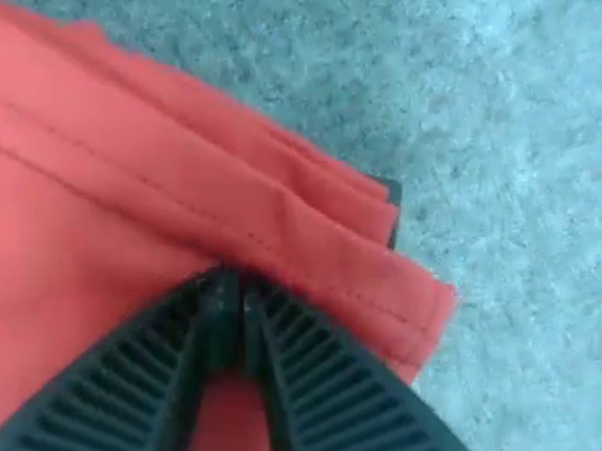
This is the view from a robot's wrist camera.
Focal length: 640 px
Comparing the surface at x=29, y=417 with the surface at x=53, y=276, the nearer to the camera is the surface at x=29, y=417.
The surface at x=53, y=276 lies at a distance from the surface at x=318, y=137 of about 7.6 centimetres.
Going straight from the surface at x=225, y=310 to the surface at x=470, y=141 covers 9.5 centimetres.
From the lens, the surface at x=225, y=310 is about 12.0 centimetres away.
The depth of the surface at x=76, y=448 is 8.4 centimetres.
